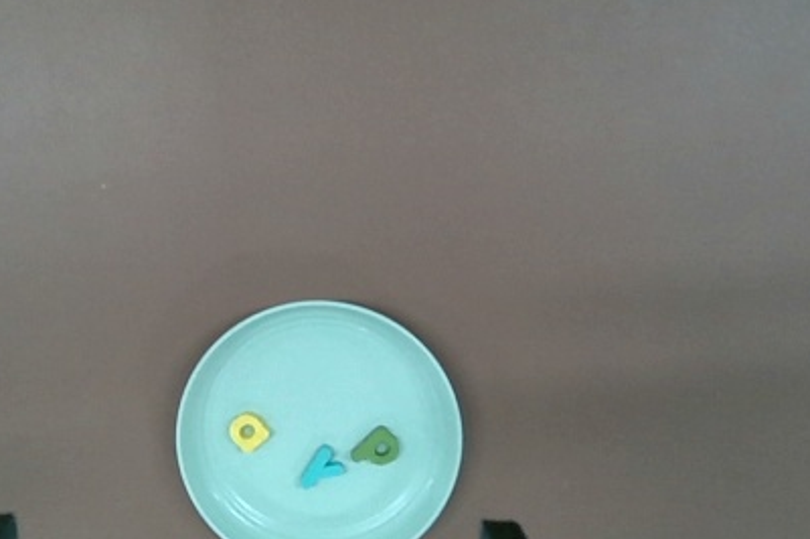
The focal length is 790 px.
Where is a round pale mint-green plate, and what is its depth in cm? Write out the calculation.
Pixel: (331, 371)
Edges: (177, 438), (460, 438)
Size in pixels = 460 - 177 = 283 px
Actual size ≈ 19.6 cm
Distance = focal length × actual size / size in pixels = 790 × 19.6 / 283 = 54.7 cm
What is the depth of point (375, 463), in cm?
55.6
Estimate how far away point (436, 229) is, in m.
0.543
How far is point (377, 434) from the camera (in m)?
0.554
